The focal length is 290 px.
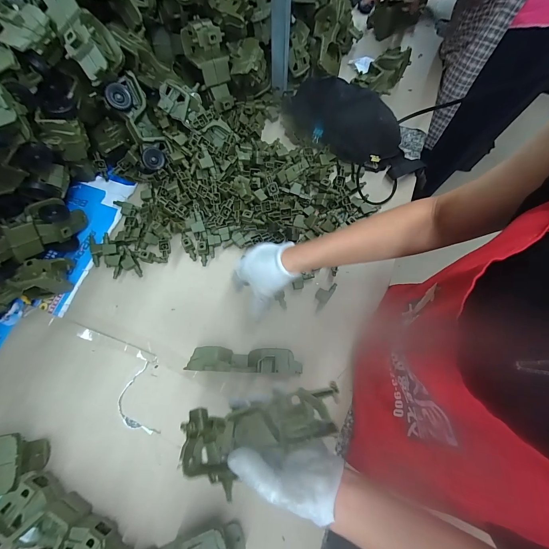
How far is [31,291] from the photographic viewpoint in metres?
0.504

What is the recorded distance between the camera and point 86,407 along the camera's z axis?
1.592ft

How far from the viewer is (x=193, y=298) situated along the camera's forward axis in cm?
55.0

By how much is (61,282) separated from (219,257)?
0.934ft

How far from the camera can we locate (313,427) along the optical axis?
1.041ft

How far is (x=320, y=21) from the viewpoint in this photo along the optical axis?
0.674 metres

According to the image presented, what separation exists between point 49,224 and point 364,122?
2.067 feet

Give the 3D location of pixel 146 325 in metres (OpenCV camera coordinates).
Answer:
(-0.238, 0.094, 0.529)

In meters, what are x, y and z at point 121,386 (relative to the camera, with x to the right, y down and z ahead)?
(-0.266, 0.195, 0.497)

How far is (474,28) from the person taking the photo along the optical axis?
63.3 cm

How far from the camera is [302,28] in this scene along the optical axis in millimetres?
691

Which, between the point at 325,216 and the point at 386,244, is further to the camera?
the point at 325,216

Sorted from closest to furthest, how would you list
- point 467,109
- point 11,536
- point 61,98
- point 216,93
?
point 11,536 → point 61,98 → point 216,93 → point 467,109

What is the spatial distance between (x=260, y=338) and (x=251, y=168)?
0.349m

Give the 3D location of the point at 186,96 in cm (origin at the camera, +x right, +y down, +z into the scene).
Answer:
(-16.7, -33.9, 54.3)

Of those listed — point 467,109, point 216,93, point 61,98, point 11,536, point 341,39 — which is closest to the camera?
point 11,536

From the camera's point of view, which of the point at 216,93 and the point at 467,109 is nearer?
the point at 216,93

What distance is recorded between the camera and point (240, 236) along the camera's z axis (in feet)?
1.900

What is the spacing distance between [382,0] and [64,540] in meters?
1.226

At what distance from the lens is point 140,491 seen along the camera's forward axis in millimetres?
443

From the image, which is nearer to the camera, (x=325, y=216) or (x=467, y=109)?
(x=325, y=216)

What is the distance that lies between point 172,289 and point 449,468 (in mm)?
484
